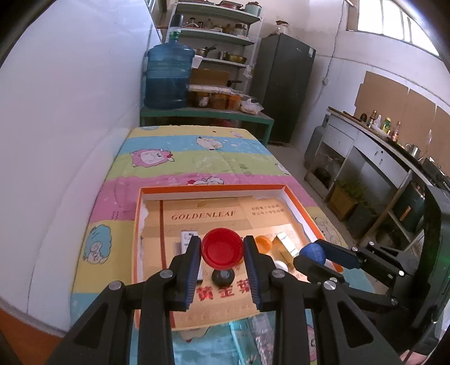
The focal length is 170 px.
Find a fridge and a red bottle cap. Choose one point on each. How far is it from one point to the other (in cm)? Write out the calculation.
Fridge: at (283, 67), depth ≈ 147.8 cm
Red bottle cap: at (222, 246), depth ≈ 12.2 cm
Gap in the image plane ≈ 166.0 cm
Depth gap = 147.8 - 12.2 = 135.6 cm
Total distance = sqrt(gap in the image plane^2 + depth gap^2) = sqrt(166.0^2 + 135.6^2) = 214.3 cm
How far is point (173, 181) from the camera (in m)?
0.358
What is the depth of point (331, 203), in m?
1.249
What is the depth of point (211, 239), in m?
0.121
